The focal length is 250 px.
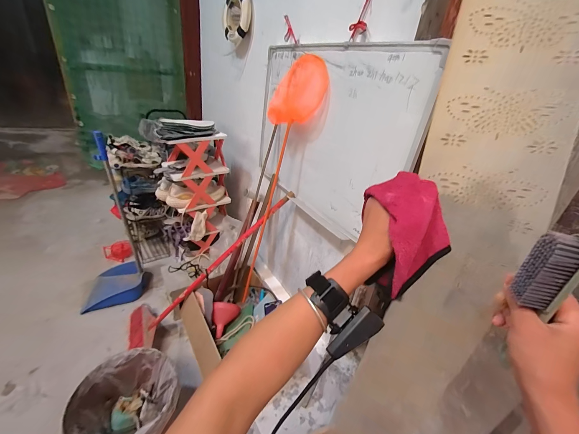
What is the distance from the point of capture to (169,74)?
7.463ft

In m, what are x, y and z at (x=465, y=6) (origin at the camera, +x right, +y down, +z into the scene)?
(0.199, -0.239, 0.287)

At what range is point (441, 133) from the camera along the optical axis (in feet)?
1.025

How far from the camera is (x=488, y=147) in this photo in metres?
0.296

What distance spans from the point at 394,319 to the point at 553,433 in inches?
23.53

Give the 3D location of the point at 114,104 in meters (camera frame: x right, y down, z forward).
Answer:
(-1.515, -0.976, 2.201)

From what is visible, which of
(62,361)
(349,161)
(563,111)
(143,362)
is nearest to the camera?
(563,111)

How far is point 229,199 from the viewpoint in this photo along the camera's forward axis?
129.5 cm

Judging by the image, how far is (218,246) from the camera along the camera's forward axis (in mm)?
1260

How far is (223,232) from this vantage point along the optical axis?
1.281 metres

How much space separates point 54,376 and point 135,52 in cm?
236.2

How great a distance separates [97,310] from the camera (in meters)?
1.183

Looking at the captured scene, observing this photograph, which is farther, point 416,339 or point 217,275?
point 217,275

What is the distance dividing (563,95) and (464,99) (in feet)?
0.296

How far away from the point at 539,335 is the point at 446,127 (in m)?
0.241

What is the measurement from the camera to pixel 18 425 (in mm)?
830

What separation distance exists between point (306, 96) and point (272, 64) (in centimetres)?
26.3

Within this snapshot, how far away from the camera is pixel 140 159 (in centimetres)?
128.1

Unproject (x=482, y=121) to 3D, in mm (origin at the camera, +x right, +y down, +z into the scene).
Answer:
(225, -112, 296)

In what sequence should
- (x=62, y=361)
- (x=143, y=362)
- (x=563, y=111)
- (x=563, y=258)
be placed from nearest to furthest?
1. (x=563, y=258)
2. (x=563, y=111)
3. (x=143, y=362)
4. (x=62, y=361)

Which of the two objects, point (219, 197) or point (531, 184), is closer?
point (531, 184)

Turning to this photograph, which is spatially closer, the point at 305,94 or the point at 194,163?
the point at 305,94

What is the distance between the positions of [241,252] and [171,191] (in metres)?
0.424
